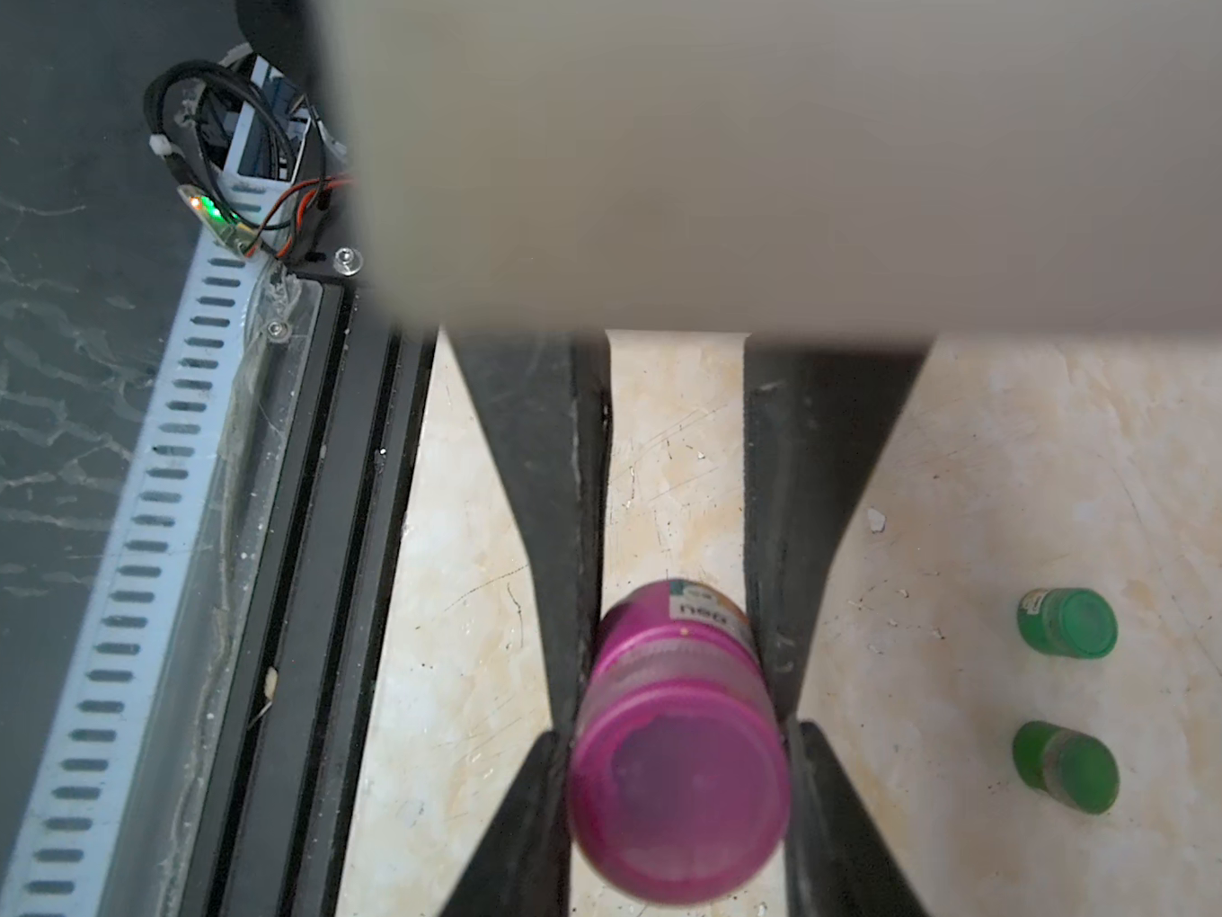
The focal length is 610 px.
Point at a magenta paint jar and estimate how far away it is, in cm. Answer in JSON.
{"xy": [676, 791], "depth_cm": 8.8}
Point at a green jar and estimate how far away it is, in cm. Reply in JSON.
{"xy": [1065, 619], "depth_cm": 31.4}
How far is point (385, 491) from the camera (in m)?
0.318
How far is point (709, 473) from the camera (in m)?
0.344
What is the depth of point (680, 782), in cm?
8.8
